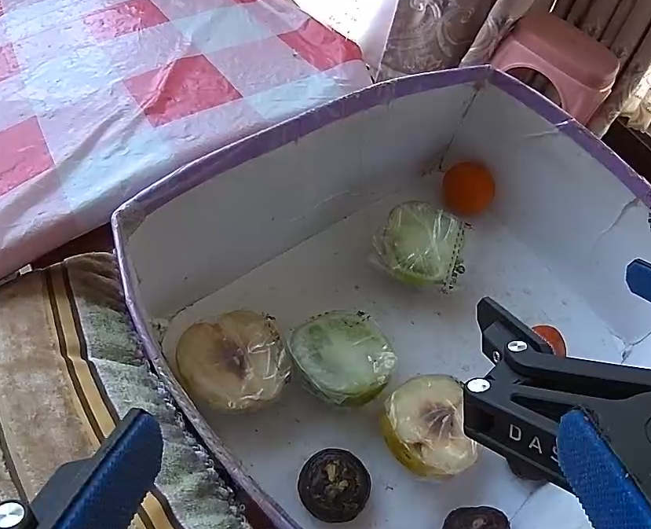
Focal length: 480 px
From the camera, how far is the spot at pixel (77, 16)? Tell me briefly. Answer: 29.9 cm from the camera.
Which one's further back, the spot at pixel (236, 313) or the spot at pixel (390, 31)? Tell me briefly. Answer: The spot at pixel (390, 31).
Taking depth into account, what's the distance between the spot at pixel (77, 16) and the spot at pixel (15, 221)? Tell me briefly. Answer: I get 20.2 cm.
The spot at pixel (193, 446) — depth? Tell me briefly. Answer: Around 18.5 cm.
